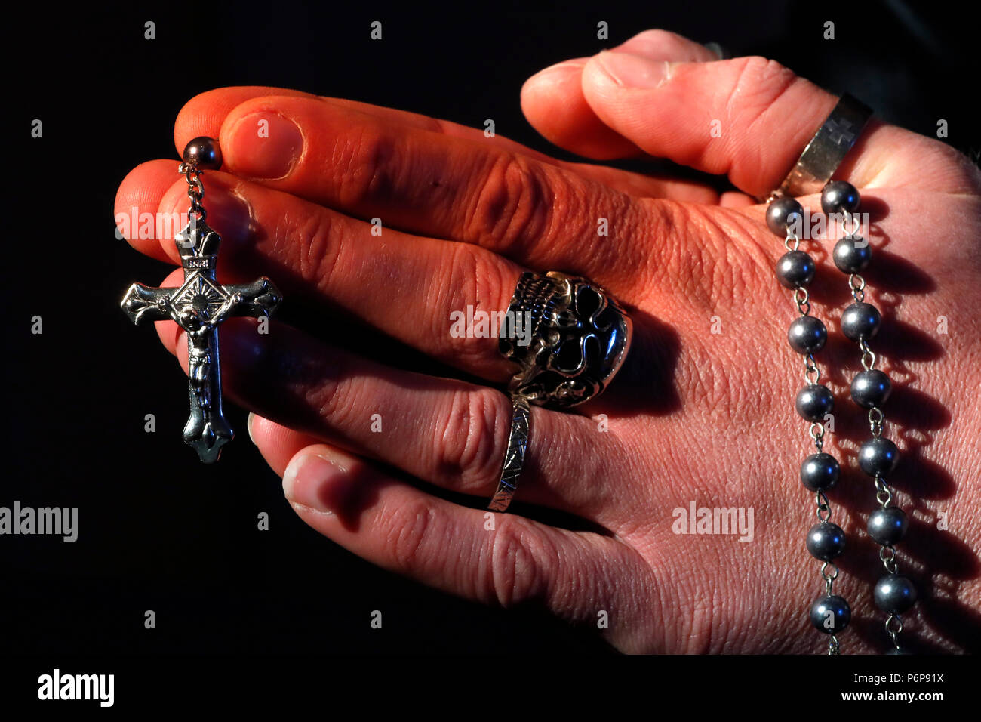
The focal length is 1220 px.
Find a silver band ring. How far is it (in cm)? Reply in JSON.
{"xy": [513, 454], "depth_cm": 23.8}
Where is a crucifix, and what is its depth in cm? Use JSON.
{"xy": [200, 309], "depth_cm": 22.0}
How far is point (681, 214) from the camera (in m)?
0.257
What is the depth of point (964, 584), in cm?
24.1
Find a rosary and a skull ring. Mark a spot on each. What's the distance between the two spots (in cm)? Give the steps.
Rosary: at (821, 405), depth ~ 23.6 cm
Skull ring: at (563, 339), depth ~ 23.0 cm
Difference in the image plane ~ 5.2 cm
Depth difference = 23.6 - 23.0 = 0.6 cm
Straight-line distance = sqrt(difference in the image plane**2 + depth difference**2) = sqrt(5.2**2 + 0.6**2) = 5.2 cm
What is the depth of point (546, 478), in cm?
23.9
